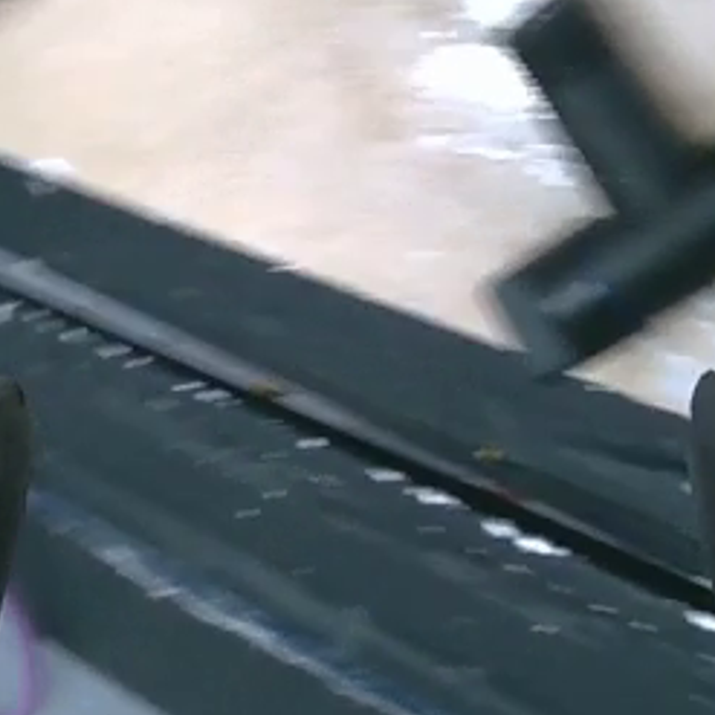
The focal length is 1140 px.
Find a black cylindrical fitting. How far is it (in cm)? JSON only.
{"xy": [635, 151], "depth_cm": 20.7}
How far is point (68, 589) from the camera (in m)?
0.344
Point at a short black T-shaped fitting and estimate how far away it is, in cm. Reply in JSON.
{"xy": [699, 206], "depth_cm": 20.1}
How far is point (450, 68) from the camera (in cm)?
24.2
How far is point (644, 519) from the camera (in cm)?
24.9
